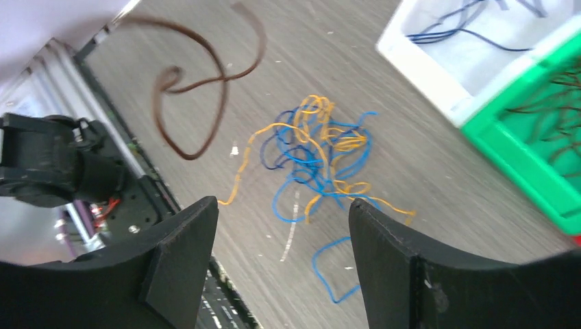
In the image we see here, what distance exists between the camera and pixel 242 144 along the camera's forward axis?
1.221ft

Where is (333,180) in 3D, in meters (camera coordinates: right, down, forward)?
(0.051, 0.014, 0.329)

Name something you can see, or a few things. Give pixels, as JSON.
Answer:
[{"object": "hanging dark cable", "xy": [199, 89]}, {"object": "single loose blue cable", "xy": [316, 269]}]

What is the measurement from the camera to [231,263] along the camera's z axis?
344 mm

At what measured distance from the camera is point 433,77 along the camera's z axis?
0.922ft

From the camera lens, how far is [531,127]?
27.9 centimetres

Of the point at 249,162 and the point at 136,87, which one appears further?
the point at 136,87

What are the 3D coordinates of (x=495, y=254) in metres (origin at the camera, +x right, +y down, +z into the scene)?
(0.193, 0.080, 0.272)

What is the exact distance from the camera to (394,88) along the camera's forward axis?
0.331 metres

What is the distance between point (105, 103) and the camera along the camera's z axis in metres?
0.458

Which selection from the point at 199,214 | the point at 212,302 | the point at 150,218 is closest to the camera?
the point at 199,214

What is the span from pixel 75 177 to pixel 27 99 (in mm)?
310

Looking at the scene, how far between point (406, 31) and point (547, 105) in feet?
0.493

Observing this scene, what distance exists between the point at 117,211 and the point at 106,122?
146mm

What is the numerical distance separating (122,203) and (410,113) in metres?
0.376

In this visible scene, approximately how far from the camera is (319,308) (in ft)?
1.004

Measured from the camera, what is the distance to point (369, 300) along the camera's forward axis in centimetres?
11.3

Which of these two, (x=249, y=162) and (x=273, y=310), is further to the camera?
(x=249, y=162)
